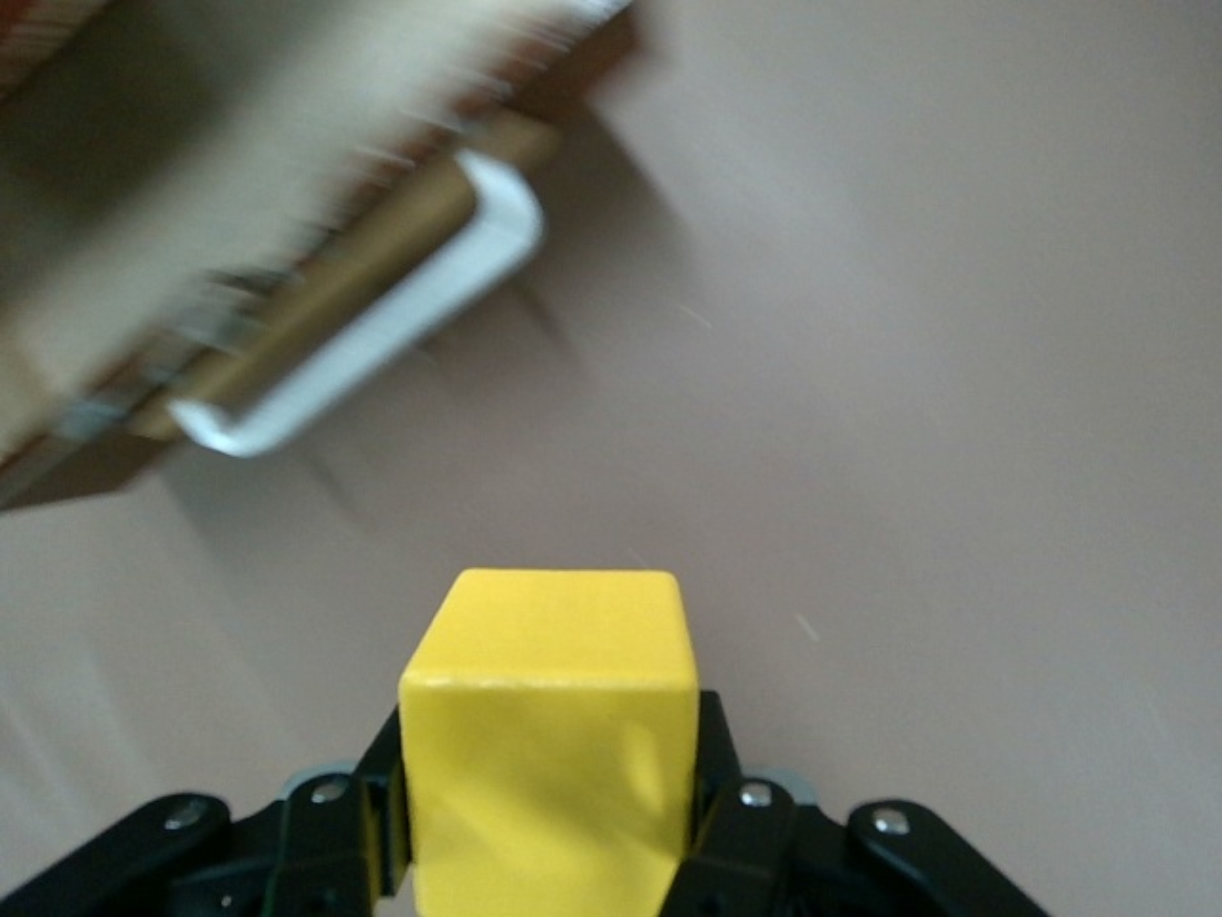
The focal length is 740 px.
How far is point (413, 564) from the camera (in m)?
0.45
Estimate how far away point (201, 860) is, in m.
0.10
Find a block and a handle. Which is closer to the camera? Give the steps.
Block: pixel (548, 688), depth ~ 12.1 cm
Handle: pixel (503, 234), depth ~ 32.0 cm
Compare the depths: 12.1 < 32.0
Closer to the camera: block
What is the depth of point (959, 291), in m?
0.39
